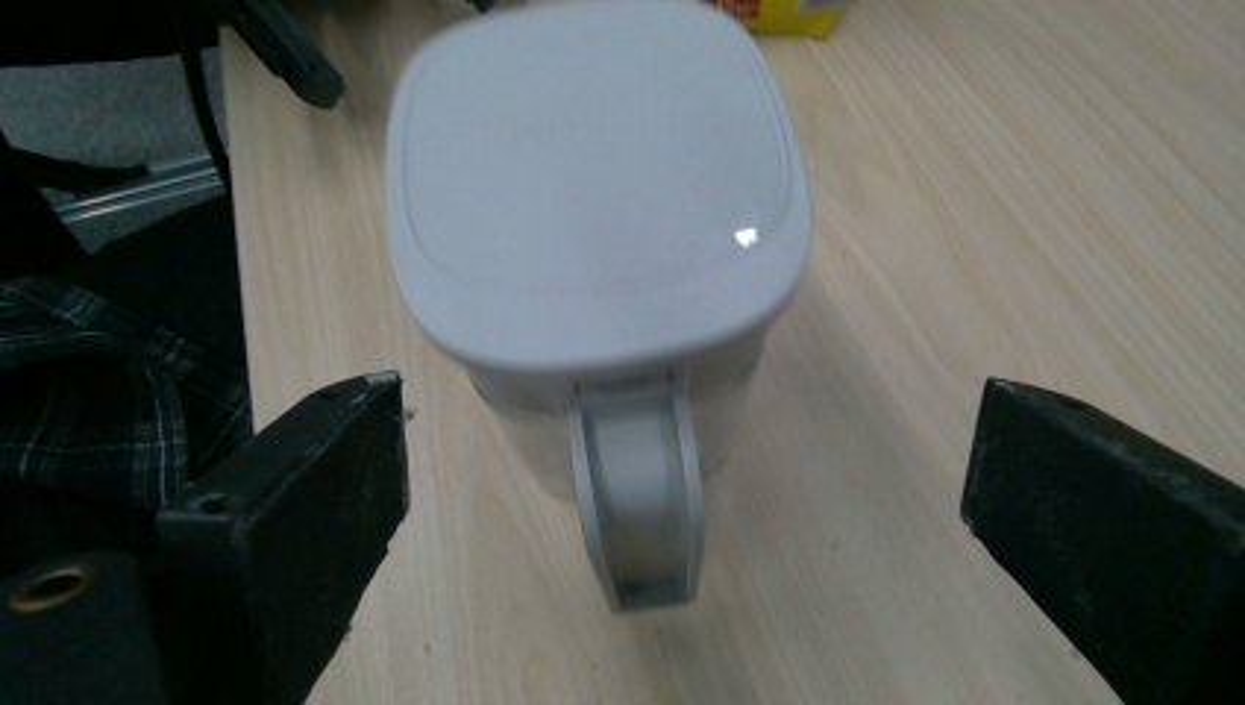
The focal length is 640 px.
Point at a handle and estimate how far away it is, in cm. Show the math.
Pixel: (632, 439)
Edge pixels: (580, 502), (699, 488)
Apparent span = sqrt((699 - 580)^2 + (502 - 488)^2) = 120 px
Real span ≈ 2.2 cm
Depth = focal length * real span / apparent span = 640 * 2.2 / 120 = 11.7 cm
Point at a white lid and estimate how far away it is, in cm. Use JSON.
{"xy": [597, 198], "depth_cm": 11.9}
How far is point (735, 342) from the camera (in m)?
0.109
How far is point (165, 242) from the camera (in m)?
0.366
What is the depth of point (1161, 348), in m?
0.216
